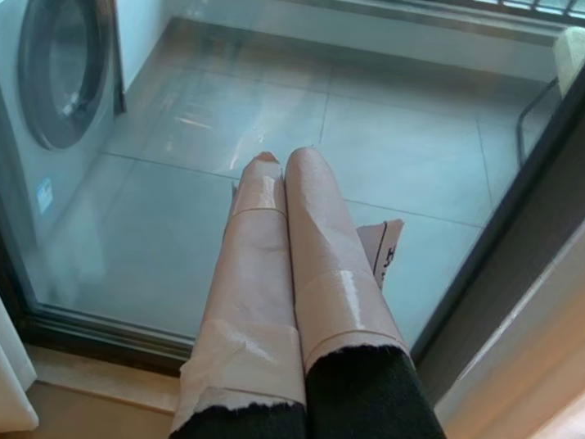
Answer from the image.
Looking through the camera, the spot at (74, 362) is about 1.24 m away.
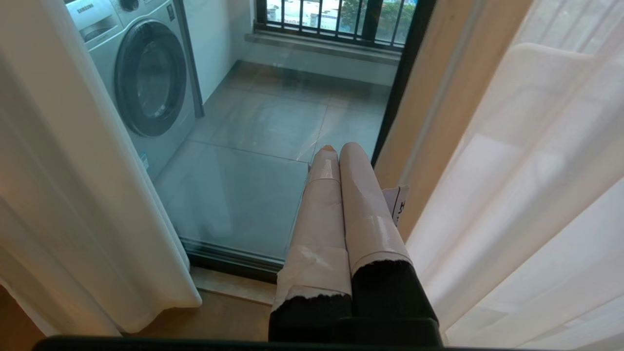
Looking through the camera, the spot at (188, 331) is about 1.12 m away.
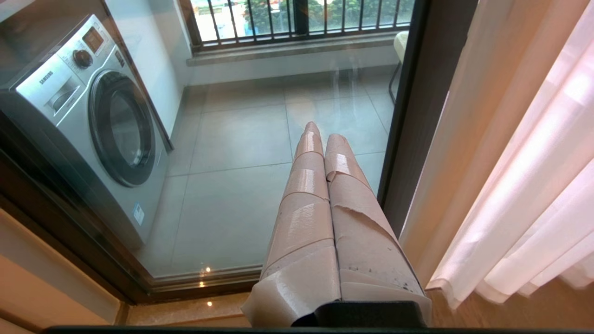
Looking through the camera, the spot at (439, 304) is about 1.13 m away.
